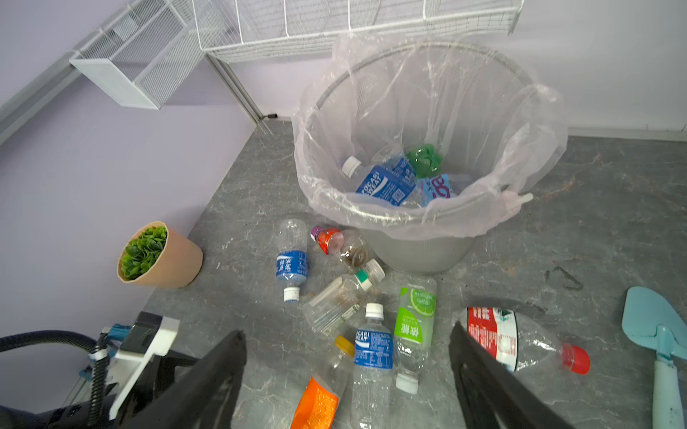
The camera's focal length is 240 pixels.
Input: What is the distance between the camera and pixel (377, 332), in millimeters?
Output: 388 millimeters.
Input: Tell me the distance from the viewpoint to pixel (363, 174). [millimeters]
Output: 427 millimeters.
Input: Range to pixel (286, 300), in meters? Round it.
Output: 0.48 meters.
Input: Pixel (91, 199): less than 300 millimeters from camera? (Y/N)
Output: N.
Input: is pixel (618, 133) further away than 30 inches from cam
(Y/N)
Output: N.
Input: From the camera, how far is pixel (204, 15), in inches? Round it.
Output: 21 inches.
